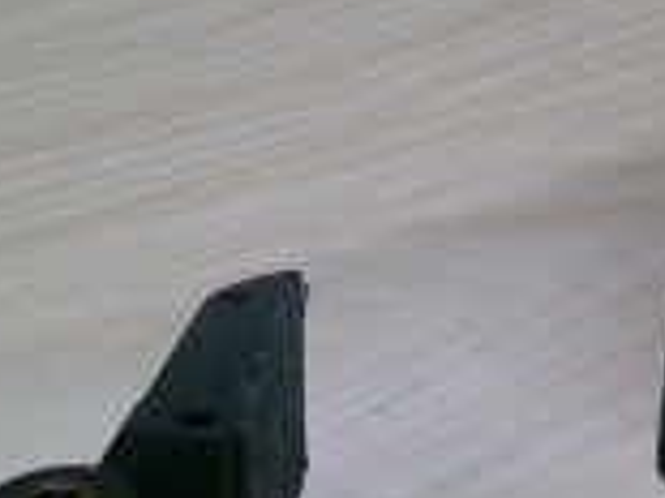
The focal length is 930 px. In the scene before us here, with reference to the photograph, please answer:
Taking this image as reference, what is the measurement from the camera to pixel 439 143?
23.1cm

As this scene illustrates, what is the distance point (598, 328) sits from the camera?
19.6 centimetres

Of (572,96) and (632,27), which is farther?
(632,27)

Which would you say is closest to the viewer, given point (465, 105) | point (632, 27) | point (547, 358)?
point (547, 358)

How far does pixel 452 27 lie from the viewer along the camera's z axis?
26.3 cm

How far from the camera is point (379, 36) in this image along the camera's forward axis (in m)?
0.258

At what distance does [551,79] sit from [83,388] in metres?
0.145

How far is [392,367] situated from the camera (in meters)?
0.187

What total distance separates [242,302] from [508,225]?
0.118 meters

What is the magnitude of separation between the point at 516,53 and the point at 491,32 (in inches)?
0.43

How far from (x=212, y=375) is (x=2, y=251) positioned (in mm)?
130

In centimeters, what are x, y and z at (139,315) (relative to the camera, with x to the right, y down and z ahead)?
(-3.9, 1.4, 19.4)

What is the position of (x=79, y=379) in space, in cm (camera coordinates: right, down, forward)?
(-4.8, 2.6, 18.4)

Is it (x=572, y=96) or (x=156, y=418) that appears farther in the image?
(x=572, y=96)

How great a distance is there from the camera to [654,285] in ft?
0.669

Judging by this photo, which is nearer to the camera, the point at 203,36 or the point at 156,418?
the point at 156,418

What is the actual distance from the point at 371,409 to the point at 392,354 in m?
0.014

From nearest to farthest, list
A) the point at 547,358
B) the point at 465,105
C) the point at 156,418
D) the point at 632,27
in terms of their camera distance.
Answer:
1. the point at 156,418
2. the point at 547,358
3. the point at 465,105
4. the point at 632,27

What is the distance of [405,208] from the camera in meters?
0.217

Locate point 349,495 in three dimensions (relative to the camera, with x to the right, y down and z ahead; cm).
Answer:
(0.3, 4.5, 16.9)

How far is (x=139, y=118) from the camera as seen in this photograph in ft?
0.764

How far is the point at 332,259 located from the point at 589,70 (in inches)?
3.88

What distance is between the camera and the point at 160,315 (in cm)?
19.4
